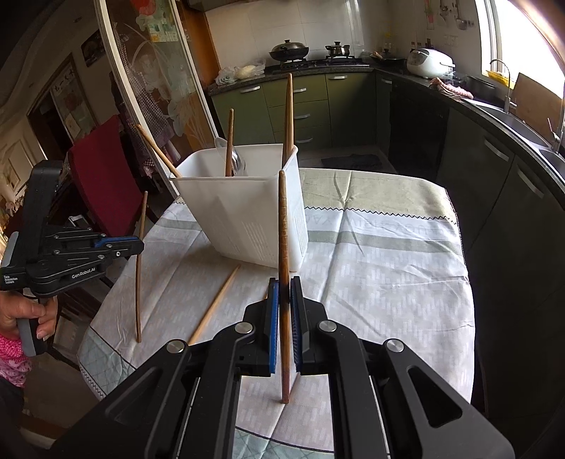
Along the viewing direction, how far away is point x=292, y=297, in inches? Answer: 4.0
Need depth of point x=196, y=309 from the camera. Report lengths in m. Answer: 0.278
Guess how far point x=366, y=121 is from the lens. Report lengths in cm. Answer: 149.9
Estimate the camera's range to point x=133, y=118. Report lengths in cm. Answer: 64.4
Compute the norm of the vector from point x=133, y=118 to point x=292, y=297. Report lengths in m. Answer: 0.952
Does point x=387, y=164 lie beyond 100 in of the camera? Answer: no
